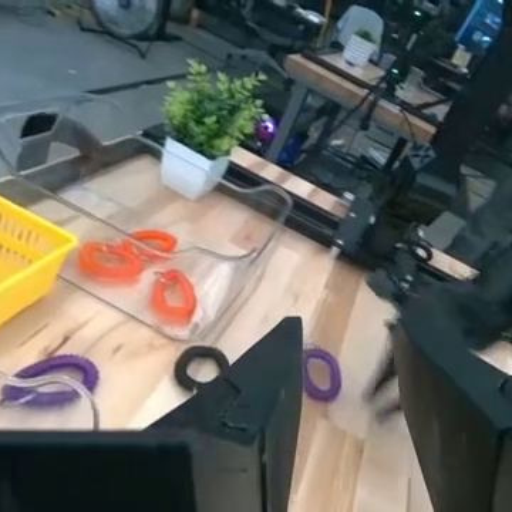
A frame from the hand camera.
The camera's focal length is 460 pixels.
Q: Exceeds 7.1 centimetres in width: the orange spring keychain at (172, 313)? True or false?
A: false
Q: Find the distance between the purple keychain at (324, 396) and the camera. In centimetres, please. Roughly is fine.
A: around 43 centimetres
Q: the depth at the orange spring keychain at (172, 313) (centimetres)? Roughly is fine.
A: around 44 centimetres
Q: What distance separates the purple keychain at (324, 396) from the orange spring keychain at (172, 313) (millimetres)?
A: around 163 millimetres
